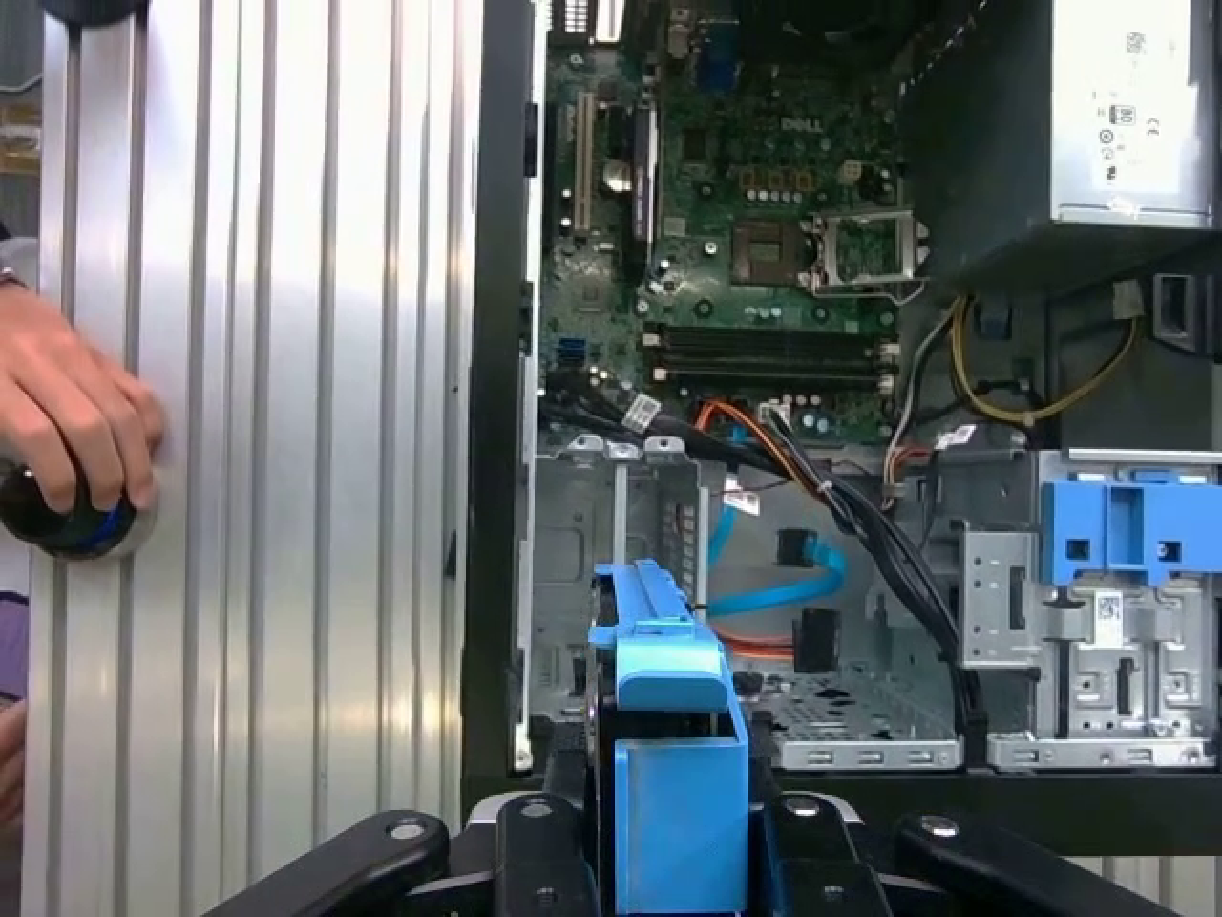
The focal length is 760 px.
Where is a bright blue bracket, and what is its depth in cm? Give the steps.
Position in the image: (1148, 526)
Endpoints: (1131, 478), (1131, 575)
Apparent span = 575 - 478 = 97 px
Physical span ≈ 4.3 cm
Distance from the camera = focal length × physical span / apparent span = 760 × 4.3 / 97 = 33.7 cm
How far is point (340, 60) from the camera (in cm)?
48.3
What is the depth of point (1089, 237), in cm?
35.9
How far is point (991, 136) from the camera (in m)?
0.390
